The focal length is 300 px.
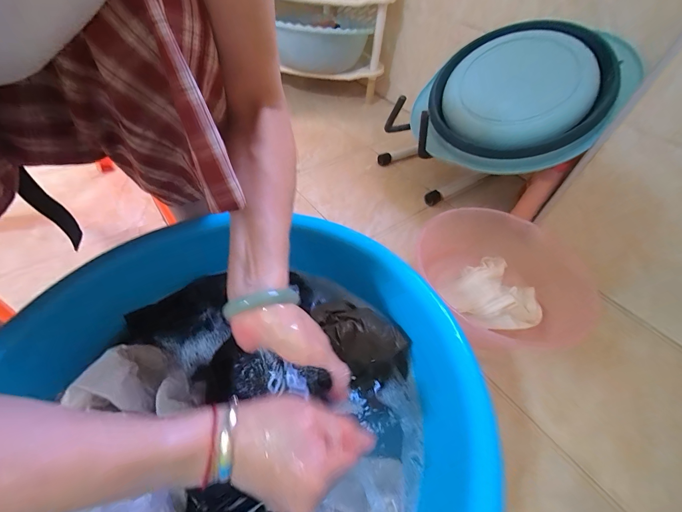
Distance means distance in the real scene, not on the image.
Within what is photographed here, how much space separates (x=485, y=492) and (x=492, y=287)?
373 mm

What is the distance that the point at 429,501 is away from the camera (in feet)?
1.017

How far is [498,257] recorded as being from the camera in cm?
64.4

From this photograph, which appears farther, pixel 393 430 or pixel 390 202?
pixel 390 202

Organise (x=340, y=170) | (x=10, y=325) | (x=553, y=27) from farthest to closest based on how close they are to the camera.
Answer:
1. (x=340, y=170)
2. (x=553, y=27)
3. (x=10, y=325)

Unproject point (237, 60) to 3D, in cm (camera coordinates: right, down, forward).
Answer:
(-9.1, -17.1, 26.5)

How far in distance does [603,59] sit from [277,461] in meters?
0.823

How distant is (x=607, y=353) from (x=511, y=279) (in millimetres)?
195

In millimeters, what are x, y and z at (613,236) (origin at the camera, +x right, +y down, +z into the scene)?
(486, -35, 538)

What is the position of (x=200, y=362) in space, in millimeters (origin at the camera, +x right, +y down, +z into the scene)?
(-183, 138, 392)

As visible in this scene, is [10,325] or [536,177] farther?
[536,177]

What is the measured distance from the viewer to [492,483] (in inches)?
10.08

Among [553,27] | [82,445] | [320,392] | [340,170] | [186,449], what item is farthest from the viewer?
[340,170]

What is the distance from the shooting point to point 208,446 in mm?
214

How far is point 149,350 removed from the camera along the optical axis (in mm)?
384

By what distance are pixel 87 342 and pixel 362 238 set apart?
0.378 m

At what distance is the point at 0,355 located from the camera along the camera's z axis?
1.018ft

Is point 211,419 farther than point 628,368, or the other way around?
point 628,368

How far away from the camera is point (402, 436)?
0.359 metres

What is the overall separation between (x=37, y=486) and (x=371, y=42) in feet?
3.848

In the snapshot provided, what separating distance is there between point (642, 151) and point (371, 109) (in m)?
0.801

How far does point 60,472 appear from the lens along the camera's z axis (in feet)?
0.573

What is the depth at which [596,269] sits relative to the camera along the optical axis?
1.931 feet
